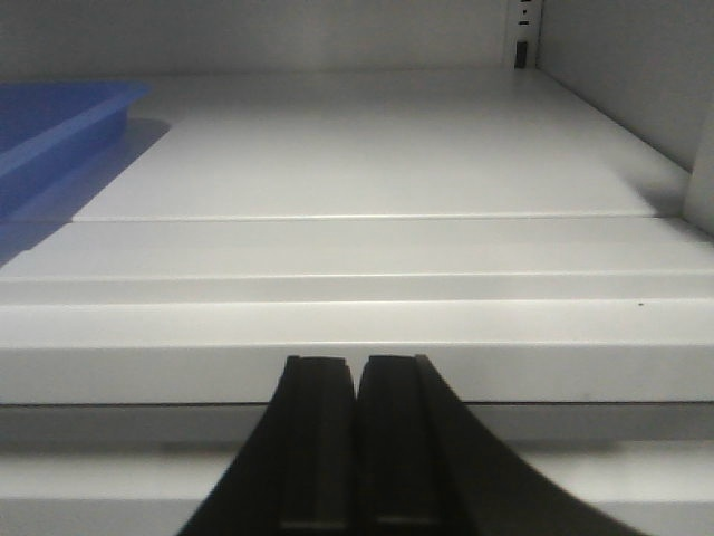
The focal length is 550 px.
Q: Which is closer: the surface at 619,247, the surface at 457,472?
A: The surface at 457,472.
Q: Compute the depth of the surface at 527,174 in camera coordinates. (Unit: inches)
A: 11.4 in.
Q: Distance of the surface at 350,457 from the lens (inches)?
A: 3.2 in.
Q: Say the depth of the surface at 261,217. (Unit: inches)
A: 9.5 in.
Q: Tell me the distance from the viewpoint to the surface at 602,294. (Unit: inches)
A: 8.0 in.
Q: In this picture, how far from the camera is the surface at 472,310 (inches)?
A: 7.7 in.
